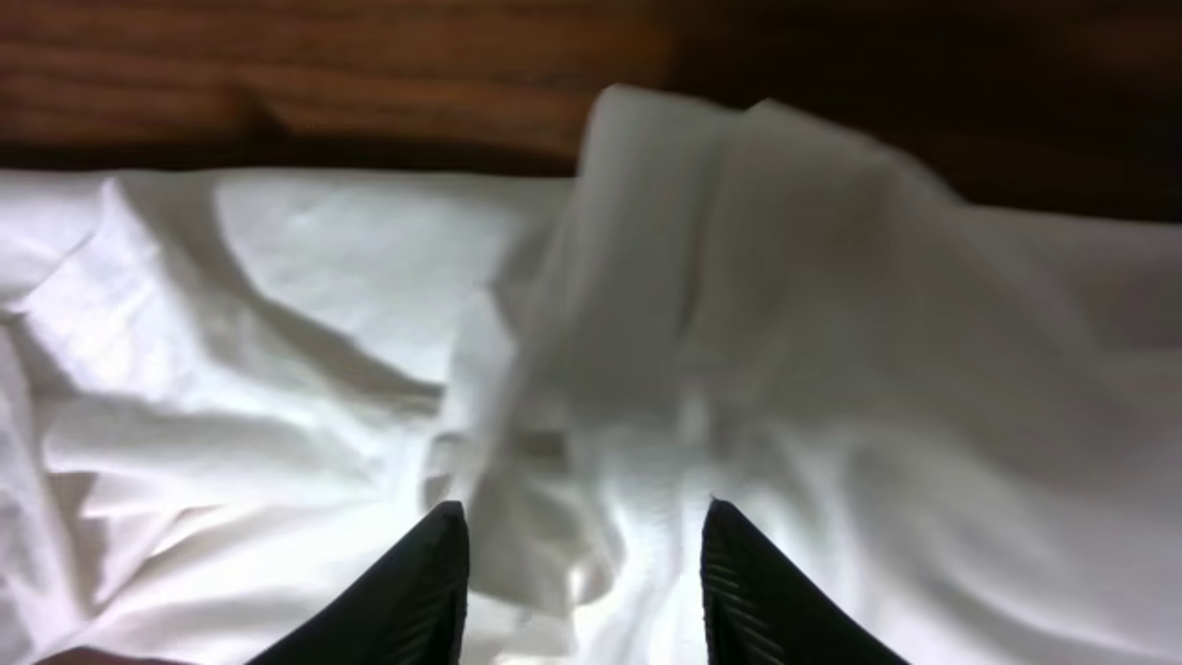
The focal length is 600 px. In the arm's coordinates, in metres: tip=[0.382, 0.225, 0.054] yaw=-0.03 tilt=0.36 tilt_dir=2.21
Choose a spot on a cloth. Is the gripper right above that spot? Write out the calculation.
Cloth: pixel (318, 350)
Where the gripper would land: (633, 446)
Gap right in the picture ≈ -0.081 m
Gap up in the picture ≈ 0.021 m
Picture right, in the arm's axes = (cos(yaw), sin(yaw)) = (cos(-0.03), sin(-0.03)) = (1.000, -0.030)
Picture up, in the arm's axes = (-sin(yaw), cos(yaw)) = (0.030, 1.000)
Move = gap right · picture right + gap up · picture up = -0.081 · (1.000, -0.030) + 0.021 · (0.030, 1.000) = (-0.080, 0.023) m
New position = tip + move = (0.382, 0.225) + (-0.080, 0.023) = (0.302, 0.248) m
Length of the move = √((-0.080)² + 0.023²) = 0.083 m
Lined up (within 0.02 m)? 0.083 ≥ 0.02, so no
